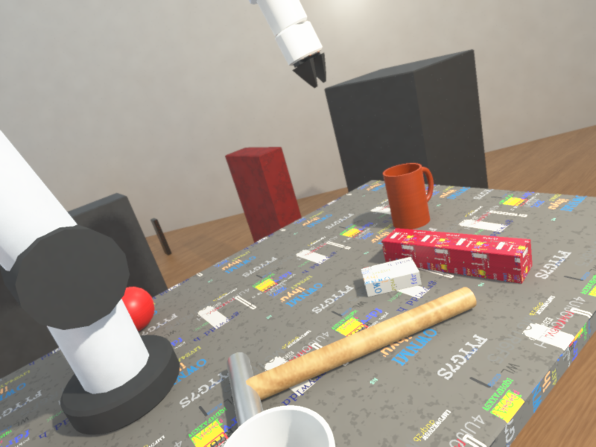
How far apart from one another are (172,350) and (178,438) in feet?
0.387

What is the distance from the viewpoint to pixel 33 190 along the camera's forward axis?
39.4 cm

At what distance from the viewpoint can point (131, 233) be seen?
1.632 metres

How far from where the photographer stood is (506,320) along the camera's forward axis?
44.2 cm

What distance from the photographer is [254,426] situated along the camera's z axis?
278 millimetres

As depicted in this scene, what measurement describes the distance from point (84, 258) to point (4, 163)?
11.2 cm

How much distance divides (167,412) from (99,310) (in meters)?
0.138

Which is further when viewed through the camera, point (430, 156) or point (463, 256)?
point (430, 156)

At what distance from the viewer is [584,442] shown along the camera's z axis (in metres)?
1.094

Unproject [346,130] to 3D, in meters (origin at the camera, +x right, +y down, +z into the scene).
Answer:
(0.185, -0.357, 1.563)

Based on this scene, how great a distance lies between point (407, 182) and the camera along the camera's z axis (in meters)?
0.677

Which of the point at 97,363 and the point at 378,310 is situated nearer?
the point at 97,363

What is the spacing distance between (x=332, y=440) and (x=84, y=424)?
1.085ft

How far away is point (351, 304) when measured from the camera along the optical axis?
0.549m

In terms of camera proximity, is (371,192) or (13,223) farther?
(371,192)

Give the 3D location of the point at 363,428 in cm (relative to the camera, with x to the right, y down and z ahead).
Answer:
(5.9, 18.5, 36.6)

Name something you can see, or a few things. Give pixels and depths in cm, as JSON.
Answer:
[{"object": "hammer", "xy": [335, 353], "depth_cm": 43.5}, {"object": "mug", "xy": [408, 195], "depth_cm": 68.5}, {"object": "box", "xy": [462, 253], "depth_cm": 52.8}]

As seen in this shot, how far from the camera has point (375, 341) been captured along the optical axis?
442 mm
